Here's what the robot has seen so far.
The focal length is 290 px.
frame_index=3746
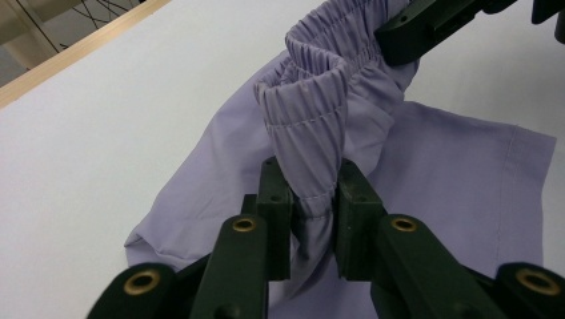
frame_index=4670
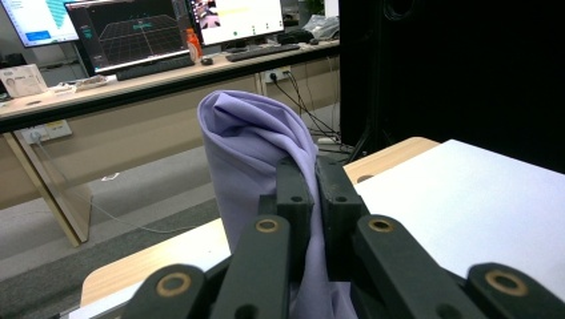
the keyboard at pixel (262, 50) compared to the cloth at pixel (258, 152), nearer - The cloth
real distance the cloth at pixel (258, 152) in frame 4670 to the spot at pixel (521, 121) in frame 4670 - 121 cm
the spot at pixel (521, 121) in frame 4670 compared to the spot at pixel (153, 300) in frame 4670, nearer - The spot at pixel (153, 300) in frame 4670
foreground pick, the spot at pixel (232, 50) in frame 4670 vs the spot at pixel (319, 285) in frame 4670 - The spot at pixel (319, 285) in frame 4670
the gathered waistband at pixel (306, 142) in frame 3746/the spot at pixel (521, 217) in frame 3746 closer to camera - The gathered waistband at pixel (306, 142) in frame 3746
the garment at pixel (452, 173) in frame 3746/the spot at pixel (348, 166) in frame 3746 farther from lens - The garment at pixel (452, 173) in frame 3746
